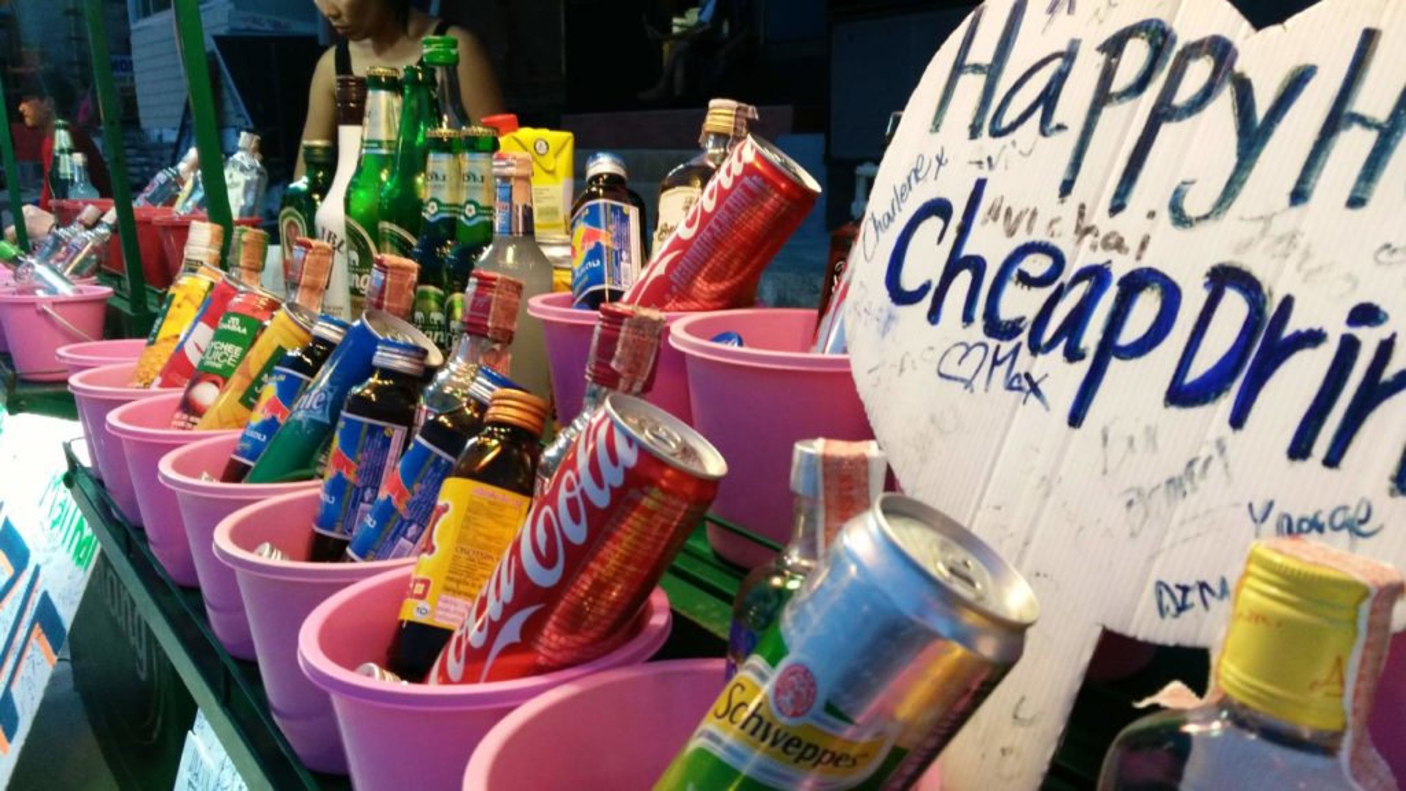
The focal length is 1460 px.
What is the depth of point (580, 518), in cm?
52.7
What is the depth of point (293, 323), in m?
0.799
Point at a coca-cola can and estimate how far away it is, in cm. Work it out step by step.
Pixel: (589, 547)
Opposite edges: (477, 681), (685, 426)
Size in pixels = sqrt((685 - 477)^2 + (681 - 426)^2) = 329 px
Real size ≈ 12.1 cm
Distance = focal length * real size / size in pixels = 1460 * 12.1 / 329 = 53.7 cm
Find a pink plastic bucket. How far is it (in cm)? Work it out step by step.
Pixel: (286, 615)
Opposite edges: (269, 500), (316, 771)
Size in pixels = sqrt((316 - 269)^2 + (771 - 500)^2) = 275 px
Real size ≈ 11.9 cm
Distance = focal length * real size / size in pixels = 1460 * 11.9 / 275 = 63.2 cm
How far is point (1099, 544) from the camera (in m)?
0.472
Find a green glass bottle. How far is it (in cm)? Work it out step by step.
Pixel: (371, 179)
Opposite edges: (352, 315), (386, 69)
Size in pixels = sqrt((386 - 352)^2 + (315 - 69)^2) = 248 px
Real size ≈ 15.3 cm
Distance = focal length * real size / size in pixels = 1460 * 15.3 / 248 = 90.1 cm
